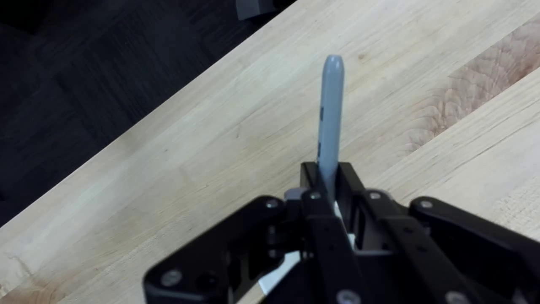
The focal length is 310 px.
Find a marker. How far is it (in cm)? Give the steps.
Position in the image: (331, 114)
Endpoints: (319, 127), (340, 129)
Span in pixels = √((340 - 319)² + (129 - 127)²) = 21 px
True span ≈ 1.1 cm
Depth = focal length × true span / span in pixels = 310 × 1.1 / 21 = 16.2 cm
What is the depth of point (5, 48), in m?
1.27
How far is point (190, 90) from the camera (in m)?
0.33
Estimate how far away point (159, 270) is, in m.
0.09
